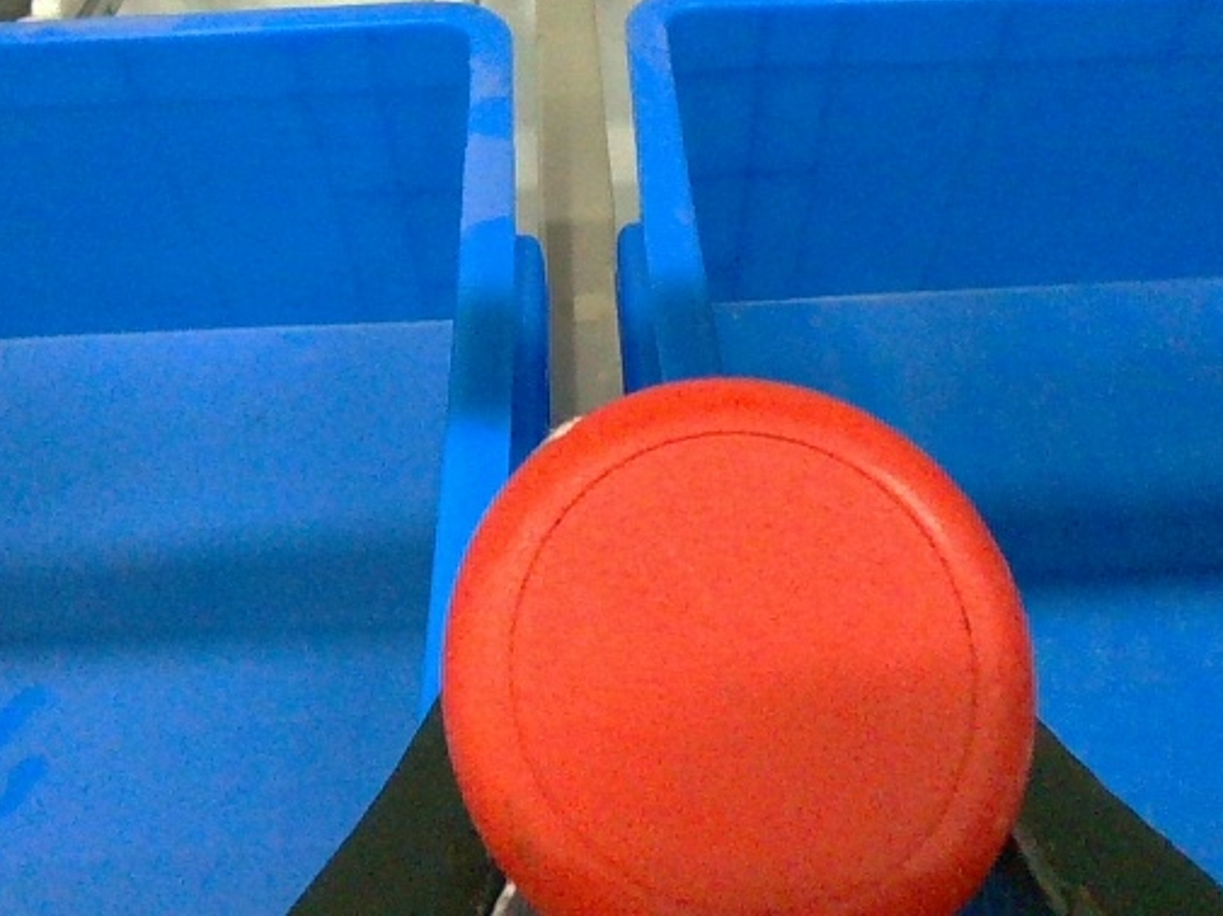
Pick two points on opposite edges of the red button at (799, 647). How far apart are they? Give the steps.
Actual size ≈ 3.8 cm
Edge pixels: (444, 647), (1030, 647)
Size in the image = 1030 − 444 = 586 px
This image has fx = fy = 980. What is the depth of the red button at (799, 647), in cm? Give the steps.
Distance = focal length × actual size / size in the image = 980 × 3.8 / 586 = 6.4 cm
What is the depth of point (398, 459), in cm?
41.1
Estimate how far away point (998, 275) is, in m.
0.464
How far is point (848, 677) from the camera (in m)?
0.062
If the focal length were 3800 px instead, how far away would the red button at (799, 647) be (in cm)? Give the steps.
Distance = focal length × actual size / size in the image = 3800 × 3.8 / 586 = 24.6 cm
